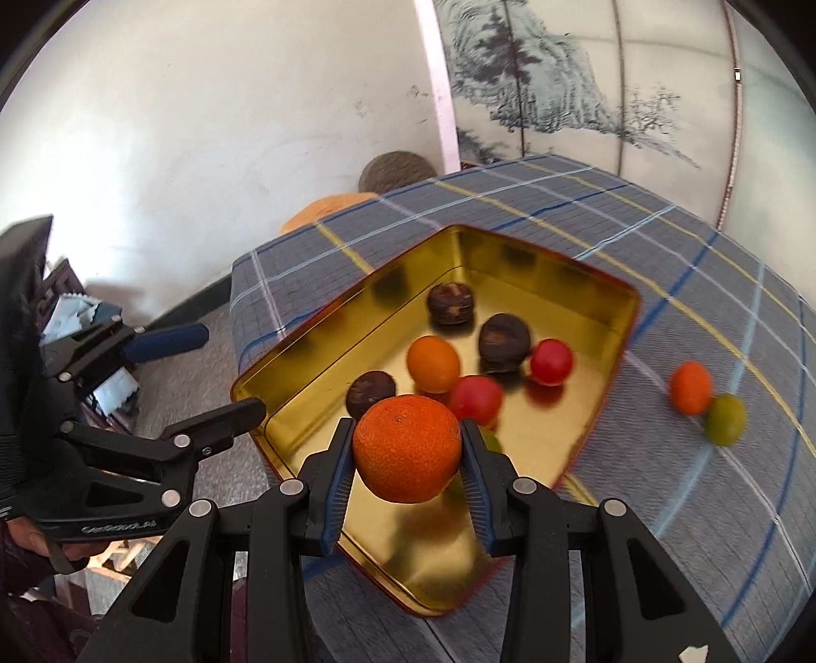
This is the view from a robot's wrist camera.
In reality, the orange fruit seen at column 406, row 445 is 3.6 centimetres wide.
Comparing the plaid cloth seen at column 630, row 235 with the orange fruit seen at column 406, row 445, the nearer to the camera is the orange fruit.
